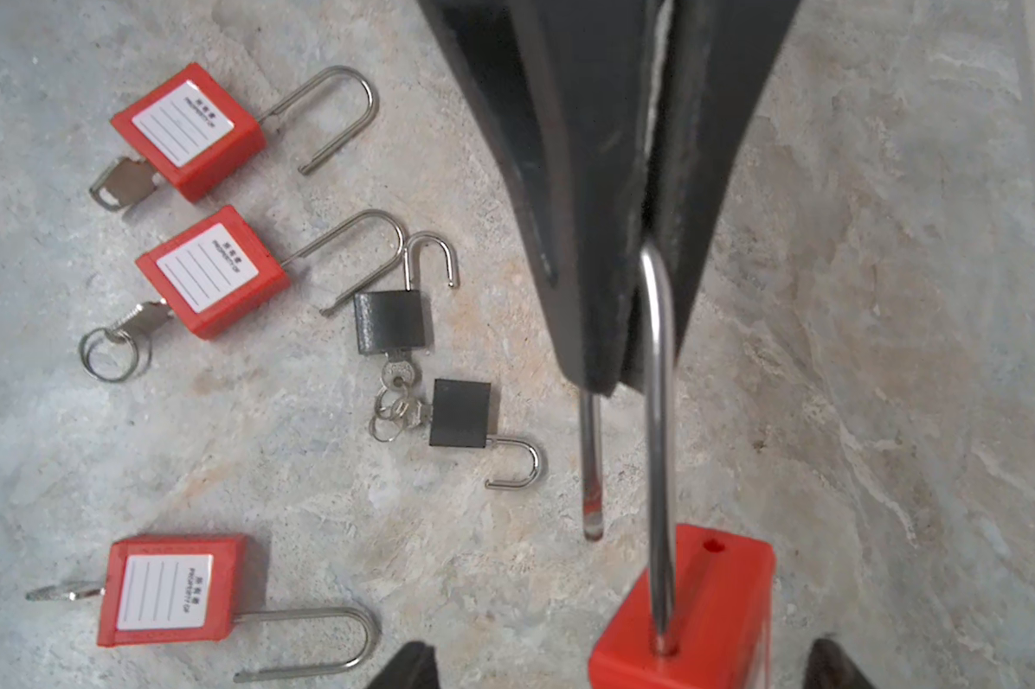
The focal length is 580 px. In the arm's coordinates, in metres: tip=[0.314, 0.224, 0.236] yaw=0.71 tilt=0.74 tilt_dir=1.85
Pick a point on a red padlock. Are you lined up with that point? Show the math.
Red padlock: pixel (193, 134)
Spot straight below the gripper: (598, 678)
Gap right in the picture ≈ -0.120 m
Gap up in the picture ≈ 0.172 m
Picture right, in the arm's axes = (cos(yaw), sin(yaw)) = (cos(0.71), sin(0.71)) = (0.758, 0.652)
Picture up, in the arm's axes = (-sin(yaw), cos(yaw)) = (-0.652, 0.758)
Move = gap right · picture right + gap up · picture up = -0.120 · (0.758, 0.652) + 0.172 · (-0.652, 0.758) = (-0.203, 0.052) m
Target = tip + move = (0.314, 0.224) + (-0.203, 0.052) = (0.111, 0.276) m
Distance to move = √((-0.203)² + 0.052²) = 0.210 m
Lined up (within 0.02 m)? 0.210 ≥ 0.02, so no
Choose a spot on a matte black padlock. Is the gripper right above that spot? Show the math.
Matte black padlock: pixel (388, 314)
Spot straight below the gripper: (598, 678)
Gap right in the picture ≈ -0.032 m
Gap up in the picture ≈ 0.100 m
Picture right, in the arm's axes = (cos(yaw), sin(yaw)) = (cos(0.71), sin(0.71)) = (0.758, 0.652)
Picture up, in the arm's axes = (-sin(yaw), cos(yaw)) = (-0.652, 0.758)
Move = gap right · picture right + gap up · picture up = -0.032 · (0.758, 0.652) + 0.100 · (-0.652, 0.758) = (-0.089, 0.055) m
Target = tip + move = (0.314, 0.224) + (-0.089, 0.055) = (0.225, 0.279) m
Distance to move = √((-0.089)² + 0.055²) = 0.105 m
Lined up (within 0.02 m)? 0.105 ≥ 0.02, so no
